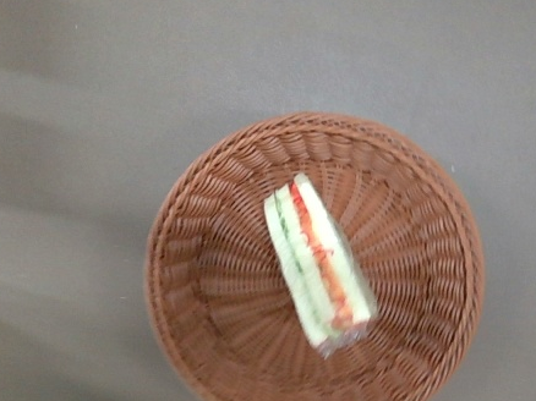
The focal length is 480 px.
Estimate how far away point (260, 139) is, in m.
0.385
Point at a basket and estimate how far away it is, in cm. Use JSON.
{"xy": [225, 323], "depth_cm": 46.4}
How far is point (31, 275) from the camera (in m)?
0.475
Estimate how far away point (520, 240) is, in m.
0.453
